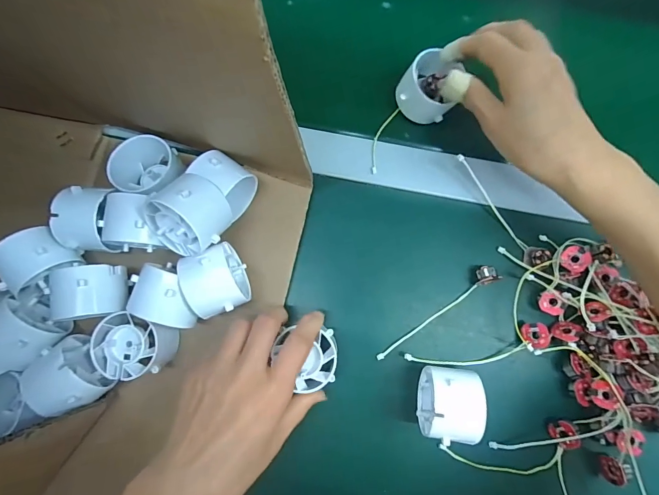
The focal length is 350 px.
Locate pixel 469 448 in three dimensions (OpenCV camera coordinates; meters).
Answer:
(0.112, 0.160, 0.282)

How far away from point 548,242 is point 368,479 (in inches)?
9.76

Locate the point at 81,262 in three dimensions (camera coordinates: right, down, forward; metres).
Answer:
(-0.194, 0.012, 0.277)

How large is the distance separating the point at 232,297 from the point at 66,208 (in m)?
0.134

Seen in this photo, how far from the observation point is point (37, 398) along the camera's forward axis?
0.239 meters

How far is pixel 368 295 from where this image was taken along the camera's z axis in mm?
318

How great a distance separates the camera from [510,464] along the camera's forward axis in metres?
0.273

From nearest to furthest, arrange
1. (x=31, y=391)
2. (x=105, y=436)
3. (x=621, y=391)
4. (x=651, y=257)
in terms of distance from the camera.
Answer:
(x=651, y=257)
(x=31, y=391)
(x=621, y=391)
(x=105, y=436)

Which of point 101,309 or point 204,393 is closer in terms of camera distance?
point 204,393

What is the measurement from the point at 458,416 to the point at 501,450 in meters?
0.073

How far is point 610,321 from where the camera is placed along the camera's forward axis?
0.891ft

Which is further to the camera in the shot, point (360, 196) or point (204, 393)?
point (360, 196)

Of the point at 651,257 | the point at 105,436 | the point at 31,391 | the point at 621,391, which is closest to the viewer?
the point at 651,257

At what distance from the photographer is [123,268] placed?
0.272 metres

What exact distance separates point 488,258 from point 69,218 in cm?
33.1

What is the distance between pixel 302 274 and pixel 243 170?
0.098 meters

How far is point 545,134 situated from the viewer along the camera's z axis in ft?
0.754

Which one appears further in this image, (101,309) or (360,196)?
(360,196)

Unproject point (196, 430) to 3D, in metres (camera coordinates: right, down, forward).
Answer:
(-0.078, 0.107, 0.208)

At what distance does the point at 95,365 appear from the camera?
9.97 inches

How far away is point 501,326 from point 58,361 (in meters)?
0.336

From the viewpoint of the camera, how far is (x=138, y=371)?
9.99 inches

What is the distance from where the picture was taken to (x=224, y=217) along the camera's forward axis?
252 mm
